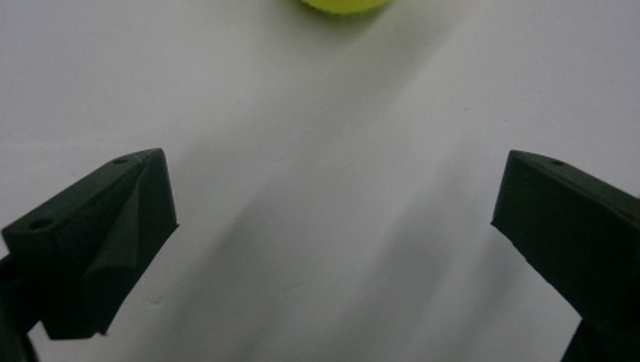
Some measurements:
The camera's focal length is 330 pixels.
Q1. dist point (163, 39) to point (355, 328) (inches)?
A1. 5.2 in

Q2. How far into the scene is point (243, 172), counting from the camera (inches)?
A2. 4.6 in

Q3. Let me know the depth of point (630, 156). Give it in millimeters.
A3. 123 mm

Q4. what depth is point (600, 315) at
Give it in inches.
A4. 2.5 in

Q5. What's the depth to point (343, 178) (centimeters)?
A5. 11.7 cm

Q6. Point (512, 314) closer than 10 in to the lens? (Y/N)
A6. Y

